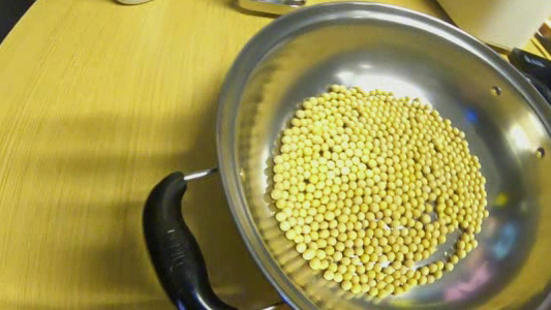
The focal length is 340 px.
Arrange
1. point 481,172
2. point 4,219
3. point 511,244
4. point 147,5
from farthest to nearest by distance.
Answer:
point 147,5 → point 481,172 → point 511,244 → point 4,219

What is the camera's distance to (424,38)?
10.03 inches

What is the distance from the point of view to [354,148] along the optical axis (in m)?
0.242

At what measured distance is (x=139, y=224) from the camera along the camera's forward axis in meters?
0.196

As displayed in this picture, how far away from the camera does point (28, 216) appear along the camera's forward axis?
180 millimetres

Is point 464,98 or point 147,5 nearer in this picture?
point 464,98

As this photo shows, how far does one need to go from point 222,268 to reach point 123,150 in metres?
0.118

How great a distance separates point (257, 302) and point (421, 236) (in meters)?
0.122

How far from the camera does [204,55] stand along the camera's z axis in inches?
11.35

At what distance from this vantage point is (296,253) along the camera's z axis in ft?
0.627

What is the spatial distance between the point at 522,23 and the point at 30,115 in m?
0.556

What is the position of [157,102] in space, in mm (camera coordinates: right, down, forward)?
(-93, -47, 251)

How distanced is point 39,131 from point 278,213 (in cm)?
19.8

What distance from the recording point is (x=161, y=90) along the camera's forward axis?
25.9 centimetres

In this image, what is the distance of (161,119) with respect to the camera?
243 millimetres

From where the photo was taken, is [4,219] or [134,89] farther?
[134,89]

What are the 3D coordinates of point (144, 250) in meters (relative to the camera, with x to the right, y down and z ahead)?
(-0.081, 0.067, 0.188)

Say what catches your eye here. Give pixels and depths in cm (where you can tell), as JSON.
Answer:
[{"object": "wooden counter", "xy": [67, 128], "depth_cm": 22.3}, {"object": "pot", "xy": [401, 179], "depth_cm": 23.4}, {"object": "black handle", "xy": [179, 254]}]
